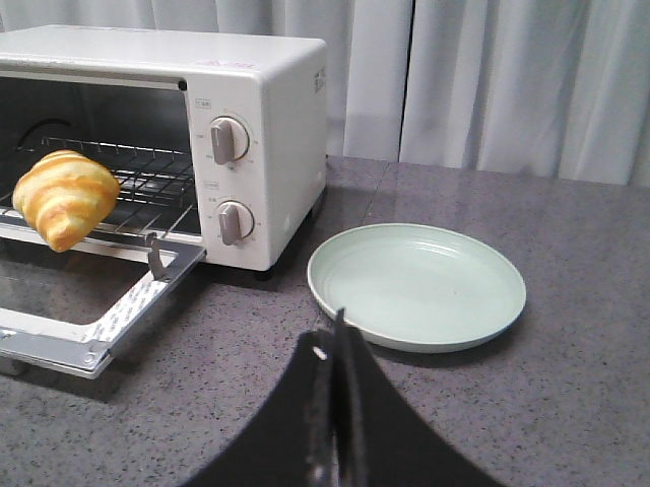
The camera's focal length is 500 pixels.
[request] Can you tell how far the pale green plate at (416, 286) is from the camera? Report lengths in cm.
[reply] 48.3 cm
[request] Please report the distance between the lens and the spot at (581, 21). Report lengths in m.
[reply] 0.667 m
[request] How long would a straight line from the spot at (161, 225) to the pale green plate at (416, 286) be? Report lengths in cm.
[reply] 27.8 cm
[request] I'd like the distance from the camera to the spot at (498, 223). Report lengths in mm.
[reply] 618 mm
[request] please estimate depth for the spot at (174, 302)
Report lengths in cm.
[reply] 46.1 cm
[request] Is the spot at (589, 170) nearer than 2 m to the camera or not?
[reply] yes
